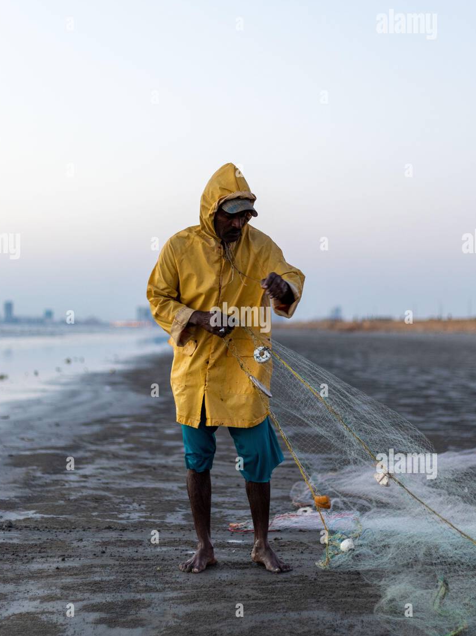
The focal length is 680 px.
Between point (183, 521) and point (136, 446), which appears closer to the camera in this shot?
point (183, 521)

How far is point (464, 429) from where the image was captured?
9.10m

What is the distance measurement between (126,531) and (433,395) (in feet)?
33.1

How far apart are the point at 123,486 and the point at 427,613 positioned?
10.7ft

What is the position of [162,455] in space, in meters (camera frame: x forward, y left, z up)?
(7.32, 0.82, -1.48)

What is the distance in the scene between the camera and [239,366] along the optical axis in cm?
385

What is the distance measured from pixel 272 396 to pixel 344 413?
456mm

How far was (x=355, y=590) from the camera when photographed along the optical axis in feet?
11.2

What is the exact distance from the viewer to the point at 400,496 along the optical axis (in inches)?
185

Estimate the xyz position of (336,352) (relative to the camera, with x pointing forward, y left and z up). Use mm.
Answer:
(32727, -4710, -1637)

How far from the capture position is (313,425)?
4242mm

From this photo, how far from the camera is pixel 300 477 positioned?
21.0ft

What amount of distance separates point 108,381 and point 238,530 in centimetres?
1216

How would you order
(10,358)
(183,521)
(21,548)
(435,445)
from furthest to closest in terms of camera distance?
(10,358) → (435,445) → (183,521) → (21,548)

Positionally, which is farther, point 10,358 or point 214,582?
point 10,358

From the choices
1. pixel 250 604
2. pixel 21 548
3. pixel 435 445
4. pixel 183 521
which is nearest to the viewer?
pixel 250 604

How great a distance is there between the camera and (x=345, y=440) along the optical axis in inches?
166

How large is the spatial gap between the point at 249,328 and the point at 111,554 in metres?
1.51

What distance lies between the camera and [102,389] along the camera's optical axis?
14.2 m

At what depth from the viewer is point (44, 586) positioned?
132 inches

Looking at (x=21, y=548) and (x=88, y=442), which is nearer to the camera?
(x=21, y=548)

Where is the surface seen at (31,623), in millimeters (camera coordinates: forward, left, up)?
(2927, 895, -1325)

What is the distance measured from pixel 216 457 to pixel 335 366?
14376mm
